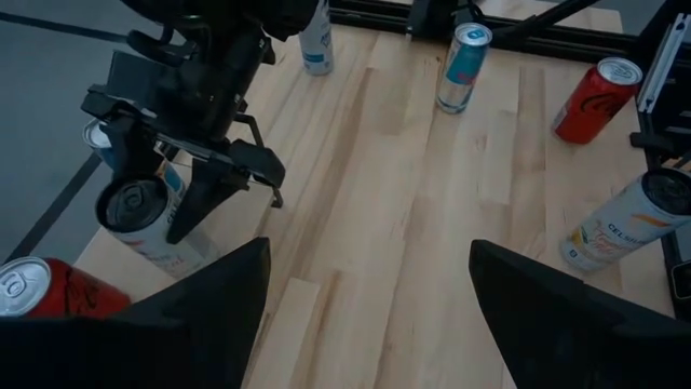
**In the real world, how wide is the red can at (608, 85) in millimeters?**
69 millimeters

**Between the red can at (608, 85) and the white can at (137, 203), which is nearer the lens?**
the white can

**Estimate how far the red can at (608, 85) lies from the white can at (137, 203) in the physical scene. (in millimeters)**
581 millimeters

